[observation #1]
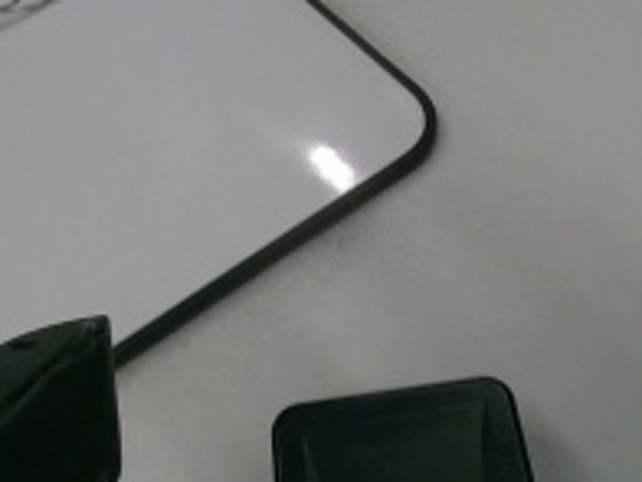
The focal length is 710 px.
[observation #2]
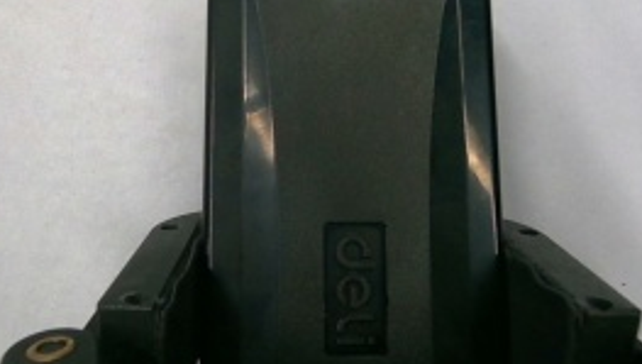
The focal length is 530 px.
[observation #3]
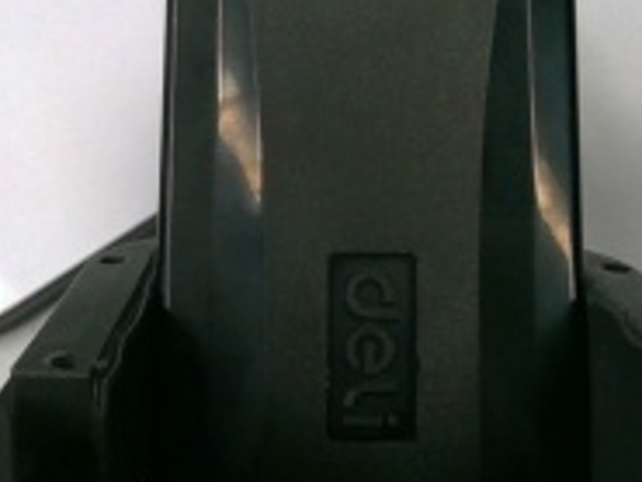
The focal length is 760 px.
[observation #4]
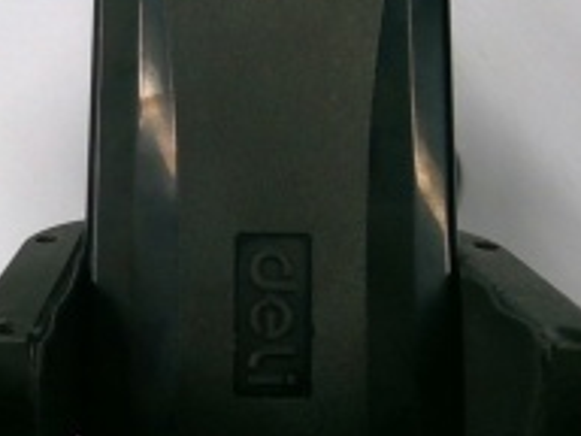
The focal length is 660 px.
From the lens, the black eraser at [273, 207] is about 0.077 metres away.
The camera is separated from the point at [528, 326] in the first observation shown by 0.174 metres.
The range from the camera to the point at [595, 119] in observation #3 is 0.168 metres.
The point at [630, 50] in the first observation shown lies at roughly 0.220 metres from the camera.
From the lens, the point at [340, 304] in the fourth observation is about 0.077 metres away.
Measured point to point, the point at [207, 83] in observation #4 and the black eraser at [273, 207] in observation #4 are 0.016 metres apart.
